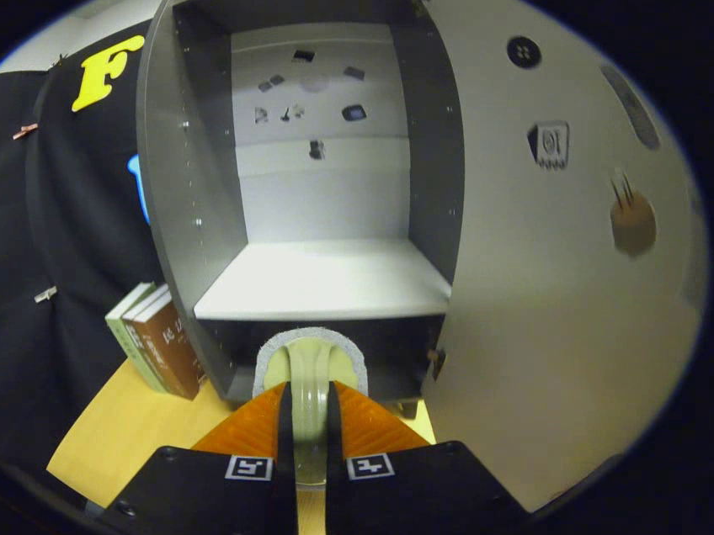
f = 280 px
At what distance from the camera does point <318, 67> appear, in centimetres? ~41.2cm
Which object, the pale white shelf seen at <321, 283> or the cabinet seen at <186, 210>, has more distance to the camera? the pale white shelf
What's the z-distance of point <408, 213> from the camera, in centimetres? ~56.7cm
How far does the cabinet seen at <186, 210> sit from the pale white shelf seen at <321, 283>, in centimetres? ~22.8cm
